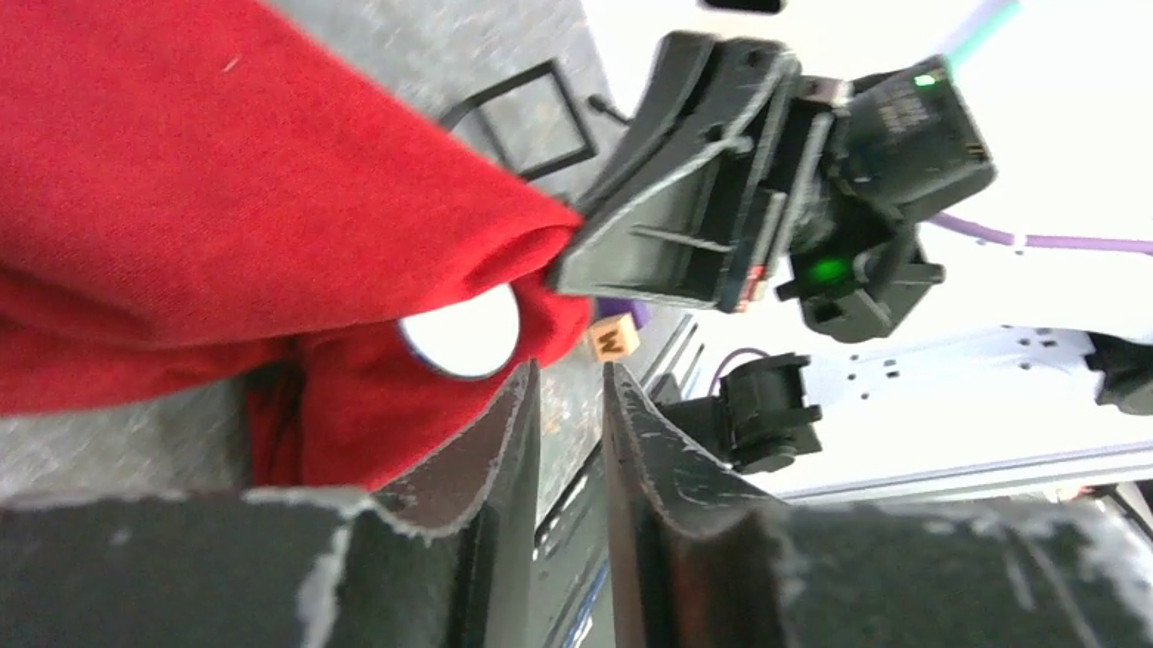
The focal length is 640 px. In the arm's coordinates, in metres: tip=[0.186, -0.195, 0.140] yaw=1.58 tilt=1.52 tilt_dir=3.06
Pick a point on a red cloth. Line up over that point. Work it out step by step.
Red cloth: pixel (211, 211)
Spot straight below the gripper: (193, 467)
Gap right in the image ≈ -0.052 m (measured parallel to the ground, though from here the point appears right of the landing spot)
Gap up in the image ≈ 0.043 m
Image right, in the arm's axes = (cos(yaw), sin(yaw)) = (cos(1.58), sin(1.58)) = (-0.009, 1.000)
Image up, in the arm's axes = (-sin(yaw), cos(yaw)) = (-1.000, -0.009)
Move = gap right × image right + gap up × image up = -0.052 × (-0.009, 1.000) + 0.043 × (-1.000, -0.009) = (-0.043, -0.052) m
Goal = tip + move = (0.186, -0.195) + (-0.043, -0.052) = (0.143, -0.247) m
Distance to move = √((-0.043)² + (-0.052)²) = 0.067 m
Lined up to begin with (within 0.02 m)? 0.067 ≥ 0.02, so no
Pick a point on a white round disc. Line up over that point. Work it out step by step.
White round disc: pixel (462, 337)
Spot straight below the gripper: (193, 467)
Gap right in the image ≈ 0.006 m
Gap up in the image ≈ 0.024 m
Image right, in the arm's axes = (cos(yaw), sin(yaw)) = (cos(1.58), sin(1.58)) = (-0.009, 1.000)
Image up, in the arm's axes = (-sin(yaw), cos(yaw)) = (-1.000, -0.009)
Move = gap right × image right + gap up × image up = 0.006 × (-0.009, 1.000) + 0.024 × (-1.000, -0.009) = (-0.024, 0.006) m
Goal = tip + move = (0.186, -0.195) + (-0.024, 0.006) = (0.162, -0.189) m
Distance to move = √((-0.024)² + 0.006²) = 0.025 m
Lined up to begin with (within 0.02 m)? 0.025 ≥ 0.02, so no
